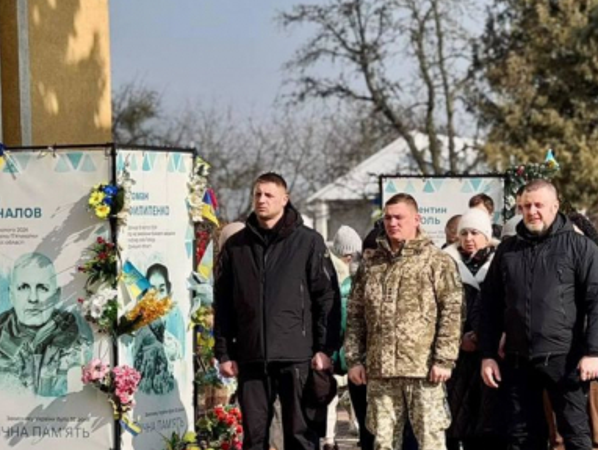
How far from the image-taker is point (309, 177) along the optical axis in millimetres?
62411

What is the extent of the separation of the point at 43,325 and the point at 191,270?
47.4 inches

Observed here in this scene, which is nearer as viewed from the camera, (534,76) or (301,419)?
(301,419)

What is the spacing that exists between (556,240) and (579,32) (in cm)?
2371

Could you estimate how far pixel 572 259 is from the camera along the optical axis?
36.6ft

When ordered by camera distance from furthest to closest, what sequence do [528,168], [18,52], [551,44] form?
1. [551,44]
2. [18,52]
3. [528,168]

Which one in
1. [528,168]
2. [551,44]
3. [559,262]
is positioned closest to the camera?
[559,262]

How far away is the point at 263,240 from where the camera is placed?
39.0 ft

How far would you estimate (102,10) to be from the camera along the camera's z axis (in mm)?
26285

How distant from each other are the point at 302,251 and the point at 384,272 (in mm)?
615

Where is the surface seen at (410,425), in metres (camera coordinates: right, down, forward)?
(0.78, 1.40, 12.37)

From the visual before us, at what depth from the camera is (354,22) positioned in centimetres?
5664

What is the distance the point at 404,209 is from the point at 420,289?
539 millimetres

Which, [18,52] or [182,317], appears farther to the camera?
[18,52]

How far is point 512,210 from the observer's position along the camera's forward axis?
52.7 ft

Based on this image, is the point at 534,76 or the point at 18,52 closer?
the point at 18,52

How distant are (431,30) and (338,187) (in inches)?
270

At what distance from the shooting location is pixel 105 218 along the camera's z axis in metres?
12.1

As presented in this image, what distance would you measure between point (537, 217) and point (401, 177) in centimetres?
657

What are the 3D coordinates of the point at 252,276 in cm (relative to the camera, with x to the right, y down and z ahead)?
(-31, 34, 1183)

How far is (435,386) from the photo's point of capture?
11490mm

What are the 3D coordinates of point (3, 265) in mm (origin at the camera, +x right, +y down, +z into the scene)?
(-2055, 285, 12443)

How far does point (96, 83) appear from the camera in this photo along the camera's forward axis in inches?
1036
